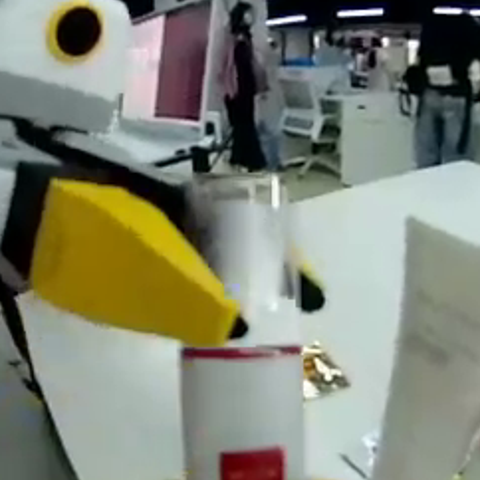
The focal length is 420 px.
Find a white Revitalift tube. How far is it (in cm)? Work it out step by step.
Location: (240, 387)
Endpoints: (183, 405), (302, 403)
Size in the image = √((302 − 183)² + (405 − 403)²) = 119 px
True size ≈ 2.6 cm
Distance = focal length × true size ÷ size in the image = 420 × 2.6 ÷ 119 = 9.2 cm
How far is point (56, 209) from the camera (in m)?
0.08
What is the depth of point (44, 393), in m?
0.34
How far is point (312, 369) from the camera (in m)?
0.35
